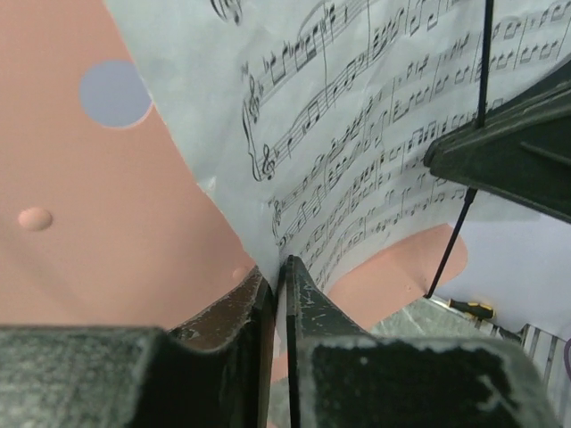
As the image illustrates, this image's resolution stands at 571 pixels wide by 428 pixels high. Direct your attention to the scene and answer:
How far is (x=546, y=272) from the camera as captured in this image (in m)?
0.618

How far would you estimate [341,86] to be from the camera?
0.126 meters

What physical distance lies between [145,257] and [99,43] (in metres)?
0.077

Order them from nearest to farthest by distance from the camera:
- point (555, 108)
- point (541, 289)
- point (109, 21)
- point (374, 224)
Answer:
point (109, 21)
point (555, 108)
point (374, 224)
point (541, 289)

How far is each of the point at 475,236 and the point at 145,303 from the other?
63.5cm

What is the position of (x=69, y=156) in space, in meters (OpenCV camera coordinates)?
(-0.062, -0.016, 0.111)

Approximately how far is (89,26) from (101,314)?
10.5cm

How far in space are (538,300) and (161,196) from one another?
736mm

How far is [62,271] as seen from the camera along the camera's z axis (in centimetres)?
13.1

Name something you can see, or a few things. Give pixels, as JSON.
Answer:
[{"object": "raised page", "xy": [349, 134]}]

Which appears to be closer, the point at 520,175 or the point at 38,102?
the point at 38,102

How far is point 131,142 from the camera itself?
0.392ft

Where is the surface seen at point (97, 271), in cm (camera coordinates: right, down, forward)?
(-6.7, 2.1, 13.9)

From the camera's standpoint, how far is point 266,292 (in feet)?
0.334

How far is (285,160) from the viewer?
0.408 ft

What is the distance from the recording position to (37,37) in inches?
3.63

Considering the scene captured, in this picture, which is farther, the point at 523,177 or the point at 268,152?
the point at 523,177

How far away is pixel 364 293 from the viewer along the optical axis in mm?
235
